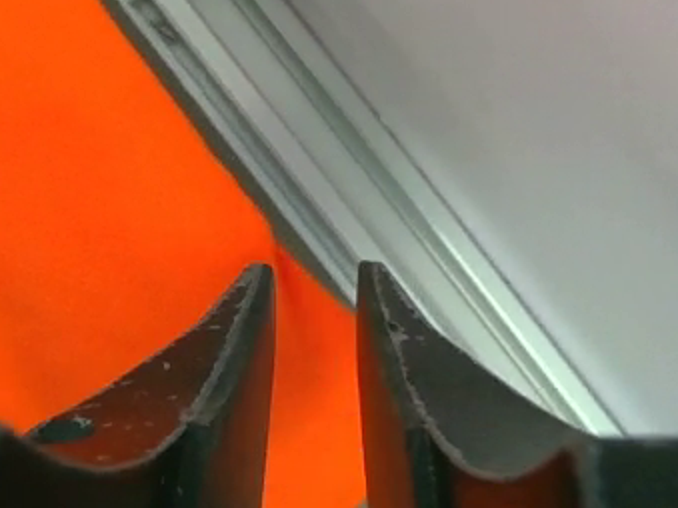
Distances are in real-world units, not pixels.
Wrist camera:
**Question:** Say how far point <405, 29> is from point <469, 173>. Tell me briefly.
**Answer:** Just about 5.8 cm.

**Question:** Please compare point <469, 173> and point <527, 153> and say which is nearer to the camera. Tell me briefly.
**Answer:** That's point <527, 153>.

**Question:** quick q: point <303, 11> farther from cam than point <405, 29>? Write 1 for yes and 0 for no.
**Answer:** 1

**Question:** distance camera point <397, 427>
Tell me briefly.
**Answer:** 8.3 cm, roughly.

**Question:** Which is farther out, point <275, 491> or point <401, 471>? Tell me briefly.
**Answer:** Farther: point <275, 491>

